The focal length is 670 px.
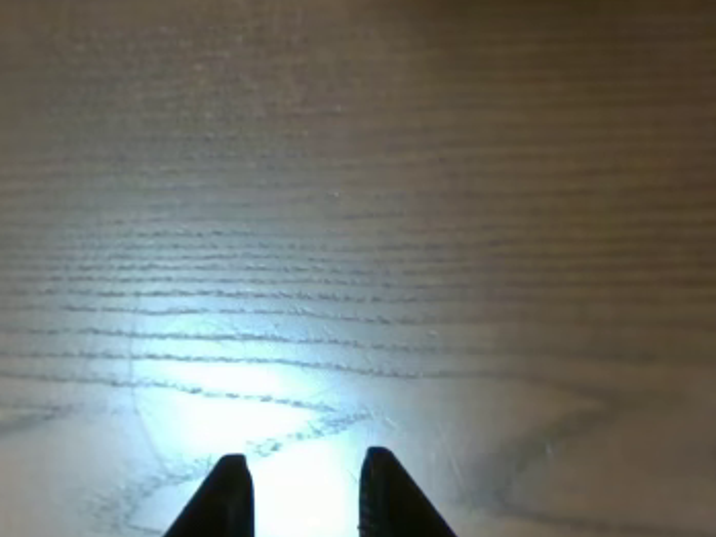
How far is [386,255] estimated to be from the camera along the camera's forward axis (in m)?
0.221

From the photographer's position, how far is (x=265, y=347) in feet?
0.750

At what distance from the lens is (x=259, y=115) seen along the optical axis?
20.6 cm

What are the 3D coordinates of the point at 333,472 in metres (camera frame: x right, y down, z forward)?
(-0.009, 0.074, 0.243)

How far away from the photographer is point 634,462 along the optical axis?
0.245 meters

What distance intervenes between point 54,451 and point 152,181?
0.110 meters

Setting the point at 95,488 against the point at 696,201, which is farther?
the point at 95,488

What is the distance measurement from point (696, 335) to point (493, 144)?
0.095m

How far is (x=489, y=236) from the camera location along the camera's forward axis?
220 millimetres

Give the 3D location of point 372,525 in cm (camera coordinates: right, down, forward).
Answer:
(0.1, 2.9, 7.5)

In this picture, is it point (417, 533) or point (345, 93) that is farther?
point (345, 93)

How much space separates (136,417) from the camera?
0.235m

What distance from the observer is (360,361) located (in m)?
0.231

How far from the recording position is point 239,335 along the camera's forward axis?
0.744 ft

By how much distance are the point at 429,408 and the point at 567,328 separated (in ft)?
0.177

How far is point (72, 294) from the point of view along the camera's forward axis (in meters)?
0.221

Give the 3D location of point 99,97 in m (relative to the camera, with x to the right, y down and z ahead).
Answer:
(-0.082, -0.054, 0.203)

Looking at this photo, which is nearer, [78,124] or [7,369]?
[78,124]

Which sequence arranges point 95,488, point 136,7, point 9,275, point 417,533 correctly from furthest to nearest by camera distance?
point 95,488, point 9,275, point 136,7, point 417,533

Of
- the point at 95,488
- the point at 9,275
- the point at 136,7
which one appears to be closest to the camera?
the point at 136,7

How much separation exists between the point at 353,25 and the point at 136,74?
6.9 cm

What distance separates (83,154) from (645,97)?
0.579 feet

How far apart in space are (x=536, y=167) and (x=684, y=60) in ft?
0.171
